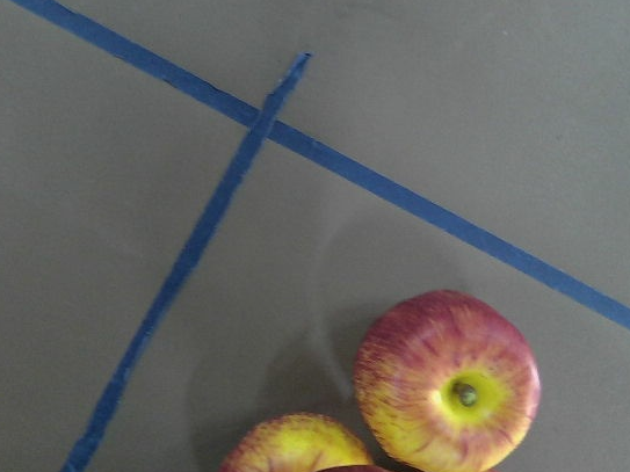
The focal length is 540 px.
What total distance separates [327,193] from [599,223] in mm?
137

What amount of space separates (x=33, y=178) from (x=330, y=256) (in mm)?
138

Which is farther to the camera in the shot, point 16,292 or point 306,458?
point 16,292

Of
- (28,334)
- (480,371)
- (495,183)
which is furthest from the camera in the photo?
(495,183)

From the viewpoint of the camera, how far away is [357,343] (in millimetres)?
255

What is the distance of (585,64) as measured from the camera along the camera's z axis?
266mm

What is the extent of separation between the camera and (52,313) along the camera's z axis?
24.1cm

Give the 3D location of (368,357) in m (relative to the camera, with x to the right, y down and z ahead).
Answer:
(0.021, 0.048, 0.211)

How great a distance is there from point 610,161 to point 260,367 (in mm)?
200

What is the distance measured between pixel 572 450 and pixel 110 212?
250 mm

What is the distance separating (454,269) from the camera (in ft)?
0.852

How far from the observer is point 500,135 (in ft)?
0.859

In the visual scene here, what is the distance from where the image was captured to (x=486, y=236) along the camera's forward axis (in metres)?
0.260

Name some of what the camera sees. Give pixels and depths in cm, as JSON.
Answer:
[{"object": "table apple", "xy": [447, 383], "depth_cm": 19.9}]

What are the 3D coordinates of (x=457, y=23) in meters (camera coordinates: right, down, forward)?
(0.069, -0.102, 0.259)

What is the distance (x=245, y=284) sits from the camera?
0.249 m

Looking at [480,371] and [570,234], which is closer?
[480,371]

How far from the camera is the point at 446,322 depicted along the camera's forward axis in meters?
0.202
